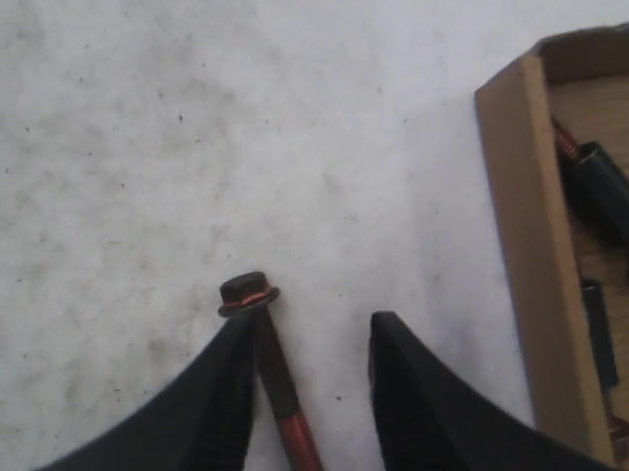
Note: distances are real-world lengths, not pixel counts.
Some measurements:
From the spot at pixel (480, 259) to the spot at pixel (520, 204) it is 29 mm.
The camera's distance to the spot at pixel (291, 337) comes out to 167 mm.
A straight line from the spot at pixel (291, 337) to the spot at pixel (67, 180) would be 93 mm long.
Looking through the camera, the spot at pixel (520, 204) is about 152 mm away.
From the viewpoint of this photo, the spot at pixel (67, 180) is 163 mm away.
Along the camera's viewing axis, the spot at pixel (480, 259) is 173 mm out.
